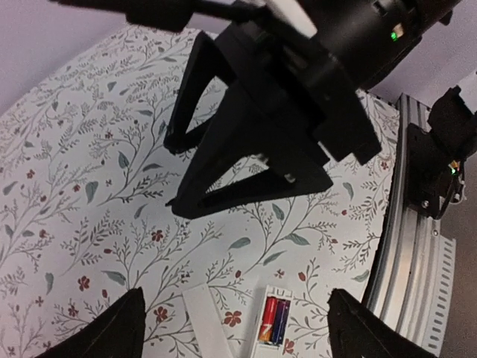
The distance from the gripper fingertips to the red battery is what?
0.149 m.
